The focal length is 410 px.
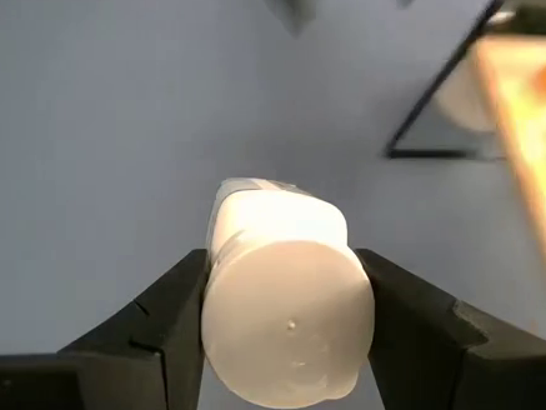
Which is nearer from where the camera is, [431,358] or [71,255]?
[431,358]

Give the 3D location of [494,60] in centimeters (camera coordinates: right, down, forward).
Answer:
(14.4, -9.4, 26.9)

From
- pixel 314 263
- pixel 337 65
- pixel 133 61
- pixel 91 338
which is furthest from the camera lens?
pixel 337 65

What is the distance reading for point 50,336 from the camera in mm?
290

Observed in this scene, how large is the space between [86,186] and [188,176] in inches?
3.48

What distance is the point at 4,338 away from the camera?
0.936 feet

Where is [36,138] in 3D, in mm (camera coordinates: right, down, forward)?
(-218, -62, 361)

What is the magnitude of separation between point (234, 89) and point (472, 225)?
0.878 feet

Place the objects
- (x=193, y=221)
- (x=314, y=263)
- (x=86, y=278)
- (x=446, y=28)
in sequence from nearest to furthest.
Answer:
1. (x=314, y=263)
2. (x=86, y=278)
3. (x=193, y=221)
4. (x=446, y=28)

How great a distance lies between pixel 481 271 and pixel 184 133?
0.298 metres

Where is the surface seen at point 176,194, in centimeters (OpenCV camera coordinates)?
(-8.6, -1.0, 35.6)

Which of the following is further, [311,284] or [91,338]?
[311,284]

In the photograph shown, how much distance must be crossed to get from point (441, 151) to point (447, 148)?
1.0 cm

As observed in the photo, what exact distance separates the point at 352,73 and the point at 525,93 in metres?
0.218

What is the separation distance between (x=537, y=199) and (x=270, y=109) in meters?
0.255

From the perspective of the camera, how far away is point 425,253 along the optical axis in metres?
0.366

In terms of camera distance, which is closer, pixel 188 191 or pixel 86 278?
pixel 86 278

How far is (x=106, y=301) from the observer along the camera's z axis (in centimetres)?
30.7

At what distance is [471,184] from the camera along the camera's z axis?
1.334 ft

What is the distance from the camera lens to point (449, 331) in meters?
0.067

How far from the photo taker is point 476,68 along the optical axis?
27.8cm

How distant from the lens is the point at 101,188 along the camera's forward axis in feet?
1.143

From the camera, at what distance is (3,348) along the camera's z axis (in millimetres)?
282
